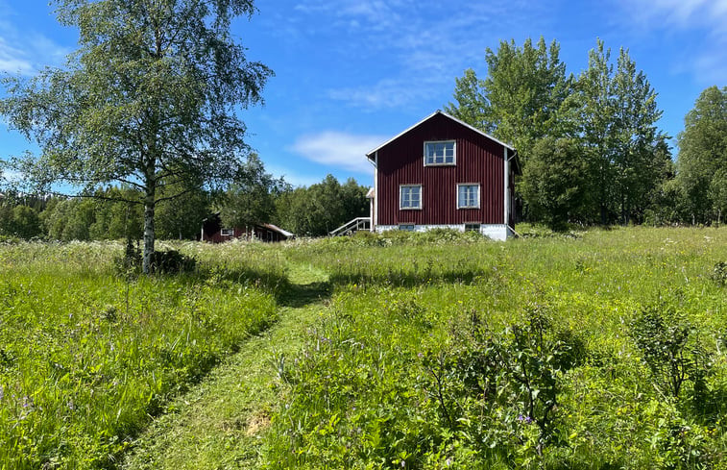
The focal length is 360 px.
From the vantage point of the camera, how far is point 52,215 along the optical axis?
11297 millimetres

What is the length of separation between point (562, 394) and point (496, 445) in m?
1.32

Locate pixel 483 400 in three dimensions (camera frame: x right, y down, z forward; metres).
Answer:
(1.05, 1.44, 3.17)

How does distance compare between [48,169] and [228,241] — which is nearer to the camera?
[48,169]

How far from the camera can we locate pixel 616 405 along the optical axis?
347 cm

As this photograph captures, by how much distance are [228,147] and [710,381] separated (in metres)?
12.0

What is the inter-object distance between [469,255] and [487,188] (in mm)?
14480

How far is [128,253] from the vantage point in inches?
447

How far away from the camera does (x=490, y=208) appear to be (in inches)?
1086

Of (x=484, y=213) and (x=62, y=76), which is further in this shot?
(x=484, y=213)

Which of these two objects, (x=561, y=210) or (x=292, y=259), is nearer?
(x=292, y=259)

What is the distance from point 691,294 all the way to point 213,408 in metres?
8.47

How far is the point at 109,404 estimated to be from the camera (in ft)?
12.8

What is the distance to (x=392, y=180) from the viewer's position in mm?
29031

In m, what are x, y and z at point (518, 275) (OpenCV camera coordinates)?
(4.10, 1.07, 9.62)

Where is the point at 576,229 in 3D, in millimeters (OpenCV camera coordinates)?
(20306, -549, 34562)

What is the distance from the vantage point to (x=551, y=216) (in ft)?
114

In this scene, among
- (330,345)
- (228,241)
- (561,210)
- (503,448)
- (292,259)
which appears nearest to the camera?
(503,448)

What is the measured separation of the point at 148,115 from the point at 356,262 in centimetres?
794

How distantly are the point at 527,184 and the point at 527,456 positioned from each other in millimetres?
36813

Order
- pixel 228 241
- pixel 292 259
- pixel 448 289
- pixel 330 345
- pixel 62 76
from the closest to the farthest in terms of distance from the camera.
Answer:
pixel 330 345 < pixel 448 289 < pixel 62 76 < pixel 292 259 < pixel 228 241

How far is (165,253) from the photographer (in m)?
11.8

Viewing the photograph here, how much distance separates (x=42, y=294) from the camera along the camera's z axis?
24.5 ft
